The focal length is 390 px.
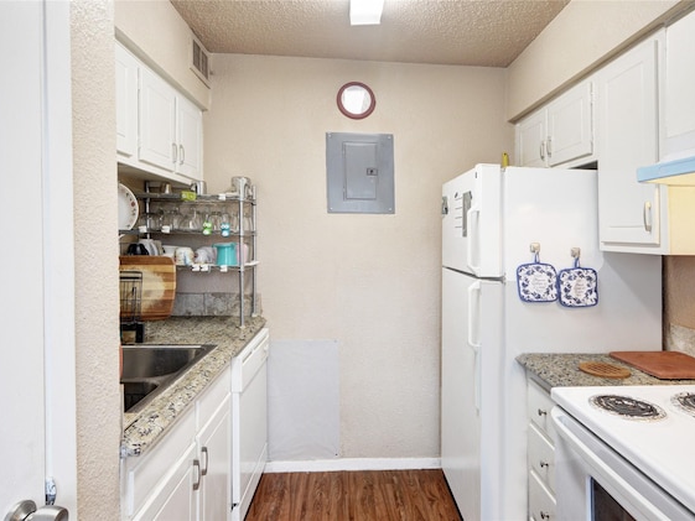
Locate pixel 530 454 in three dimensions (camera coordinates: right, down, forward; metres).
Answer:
(0.77, 0.81, 1.61)

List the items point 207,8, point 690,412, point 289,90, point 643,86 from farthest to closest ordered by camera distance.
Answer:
point 289,90, point 207,8, point 643,86, point 690,412

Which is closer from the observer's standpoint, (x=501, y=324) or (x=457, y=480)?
(x=501, y=324)

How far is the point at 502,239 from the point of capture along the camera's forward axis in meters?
1.67

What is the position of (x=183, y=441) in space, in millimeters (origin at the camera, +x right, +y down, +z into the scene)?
(-514, 571, 1261)

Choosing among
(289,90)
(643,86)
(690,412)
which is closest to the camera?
(690,412)

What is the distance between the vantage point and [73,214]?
692 mm

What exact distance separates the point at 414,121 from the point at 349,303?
1.24 m

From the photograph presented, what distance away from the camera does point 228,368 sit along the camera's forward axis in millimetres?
1761

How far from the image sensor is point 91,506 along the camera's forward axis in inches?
30.0

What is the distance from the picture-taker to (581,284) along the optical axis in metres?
1.65

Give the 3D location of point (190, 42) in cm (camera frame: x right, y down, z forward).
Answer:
(-84, -117, 214)

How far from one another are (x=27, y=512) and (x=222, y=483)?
1224mm

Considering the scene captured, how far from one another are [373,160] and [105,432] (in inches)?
81.0

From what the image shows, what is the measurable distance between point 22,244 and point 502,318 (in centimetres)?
162

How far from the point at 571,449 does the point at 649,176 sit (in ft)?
2.91

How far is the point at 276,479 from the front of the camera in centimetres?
240

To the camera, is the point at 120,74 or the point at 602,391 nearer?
the point at 602,391

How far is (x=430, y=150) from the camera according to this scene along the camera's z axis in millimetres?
2513

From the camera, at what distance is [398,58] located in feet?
8.00

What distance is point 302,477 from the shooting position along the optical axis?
95.3 inches

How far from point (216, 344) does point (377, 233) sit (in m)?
1.19

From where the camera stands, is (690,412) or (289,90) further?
(289,90)
